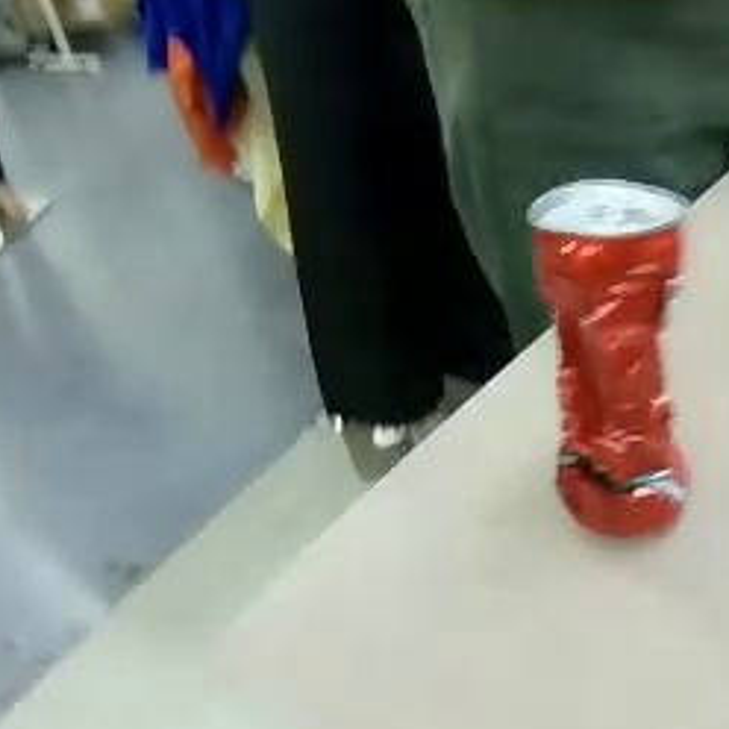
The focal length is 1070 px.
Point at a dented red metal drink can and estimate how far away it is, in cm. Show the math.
Pixel: (609, 357)
Opposite edges: (607, 180), (607, 536)
Size in the image = 536 - 180 = 356 px
Physical size ≈ 13.1 cm
Distance from the camera = focal length × physical size / size in the image = 1070 × 13.1 / 356 = 39.4 cm
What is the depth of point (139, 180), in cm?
301.2
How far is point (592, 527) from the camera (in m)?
0.404
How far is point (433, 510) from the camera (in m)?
0.440
